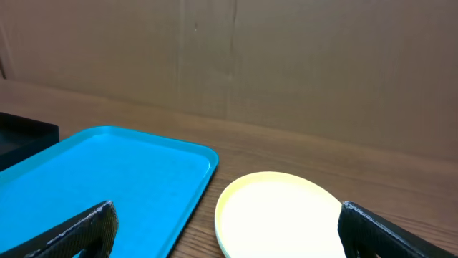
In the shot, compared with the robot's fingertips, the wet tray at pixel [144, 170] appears higher.
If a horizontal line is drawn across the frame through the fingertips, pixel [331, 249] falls below it.
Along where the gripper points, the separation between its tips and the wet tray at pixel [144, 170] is 0.270m.
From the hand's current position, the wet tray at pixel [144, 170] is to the left.
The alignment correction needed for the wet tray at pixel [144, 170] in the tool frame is 0.149m left and 0.169m down.
